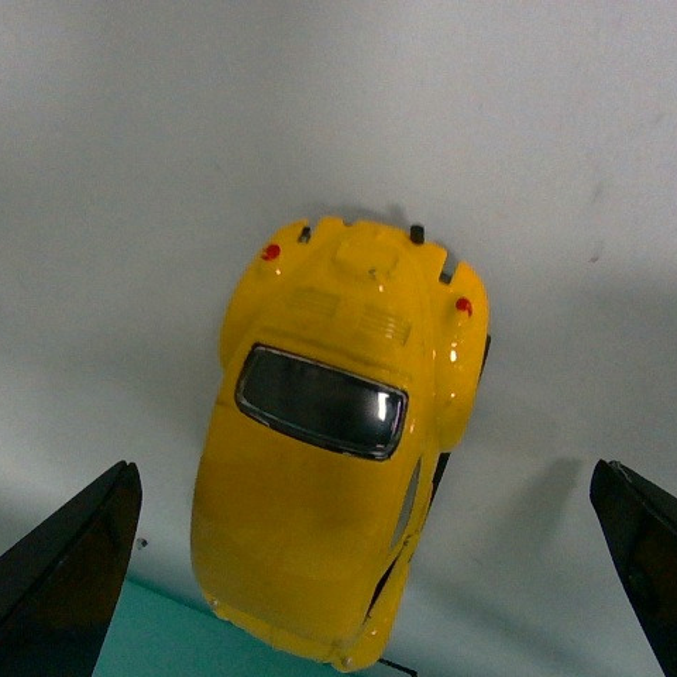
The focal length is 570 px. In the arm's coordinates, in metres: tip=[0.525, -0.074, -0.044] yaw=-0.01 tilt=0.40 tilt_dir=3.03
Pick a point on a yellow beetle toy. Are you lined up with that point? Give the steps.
Yellow beetle toy: pixel (336, 437)
Going straight down, the gripper lands at: (356, 465)
Error right in the picture ~ 0.002 m
Error up in the picture ~ 0.017 m
Picture right, in the arm's axes = (cos(yaw), sin(yaw)) = (cos(-0.01), sin(-0.01)) = (1.000, -0.010)
Picture up, in the arm's axes = (-sin(yaw), cos(yaw)) = (0.010, 1.000)
Move = error right * picture right + error up * picture up = 0.002 * (1.000, -0.010) + 0.017 * (0.010, 1.000) = (0.002, 0.017) m
Goal = tip + move = (0.525, -0.074) + (0.002, 0.017) = (0.527, -0.057) m
Distance to move = sqrt(0.002**2 + 0.017**2) = 0.017 m
Lined up (within 0.02 m)? 0.017 < 0.02, so yes
